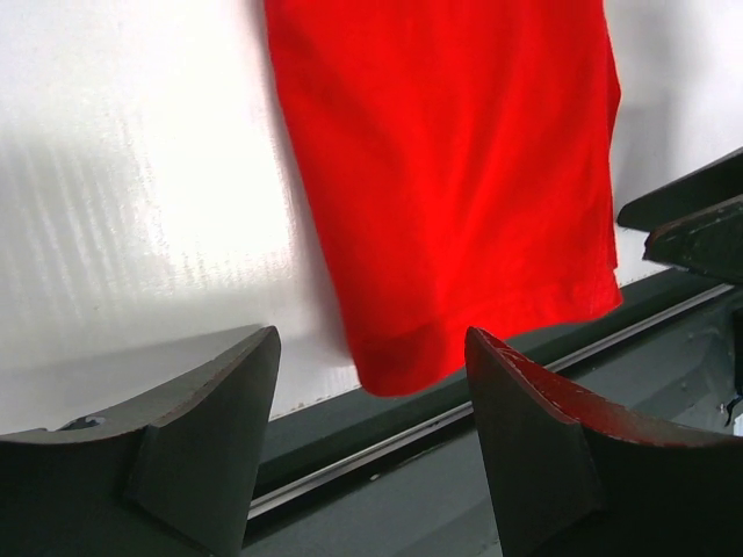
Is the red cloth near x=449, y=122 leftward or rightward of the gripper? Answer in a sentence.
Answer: Horizontally, the red cloth near x=449, y=122 is offset from the gripper to the right.
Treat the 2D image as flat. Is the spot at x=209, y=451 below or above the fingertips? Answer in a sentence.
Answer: In the 2D image, the spot at x=209, y=451 is below the fingertips.
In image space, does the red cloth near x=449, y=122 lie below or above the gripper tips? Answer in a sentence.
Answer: The red cloth near x=449, y=122 appears above the gripper tips in the photo.
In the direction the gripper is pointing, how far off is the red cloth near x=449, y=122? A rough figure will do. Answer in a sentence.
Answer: Along the tool axis, the red cloth near x=449, y=122 sits beyond the tool tip by 7 centimetres.
